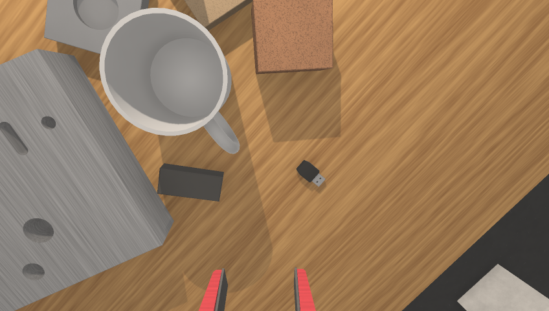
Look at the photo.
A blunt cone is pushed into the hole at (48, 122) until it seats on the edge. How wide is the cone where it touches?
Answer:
1.1 cm
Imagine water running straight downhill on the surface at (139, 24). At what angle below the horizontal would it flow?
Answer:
90°
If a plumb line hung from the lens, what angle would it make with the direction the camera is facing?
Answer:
16°
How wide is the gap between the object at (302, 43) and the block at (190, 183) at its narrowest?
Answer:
10.9 cm
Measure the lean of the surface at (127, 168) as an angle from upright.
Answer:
0°
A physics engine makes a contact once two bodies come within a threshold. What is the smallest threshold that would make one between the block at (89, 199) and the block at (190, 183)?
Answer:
0.8 cm
